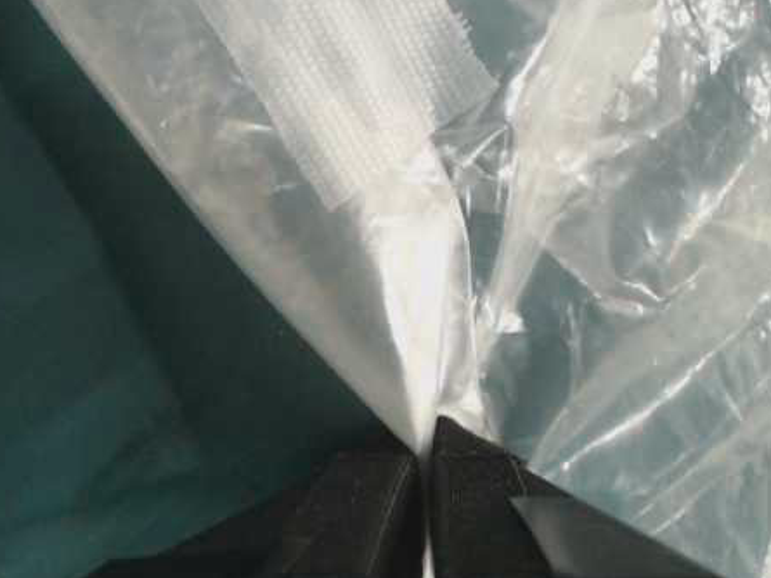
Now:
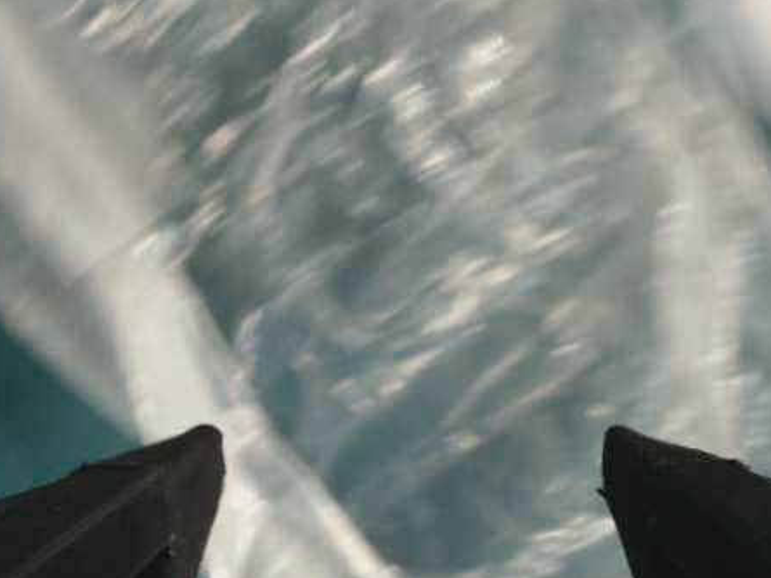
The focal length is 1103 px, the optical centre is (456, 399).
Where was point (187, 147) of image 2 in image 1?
out of view
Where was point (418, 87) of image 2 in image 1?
out of view
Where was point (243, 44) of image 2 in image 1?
out of view
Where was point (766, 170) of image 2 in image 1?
out of view
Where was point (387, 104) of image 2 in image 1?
out of view
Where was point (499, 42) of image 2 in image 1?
out of view
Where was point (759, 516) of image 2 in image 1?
on the gripper
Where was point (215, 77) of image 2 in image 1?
out of view
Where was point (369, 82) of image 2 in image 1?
out of view
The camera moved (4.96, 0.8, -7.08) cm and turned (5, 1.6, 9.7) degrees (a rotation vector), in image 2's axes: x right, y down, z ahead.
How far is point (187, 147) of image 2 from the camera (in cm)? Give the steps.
Match in image 1: out of view, so can't triangulate
Depth by eye ≈ 25.8 cm
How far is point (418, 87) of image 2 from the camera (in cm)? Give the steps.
Match in image 1: out of view, so can't triangulate
Depth by eye ≈ 29.7 cm
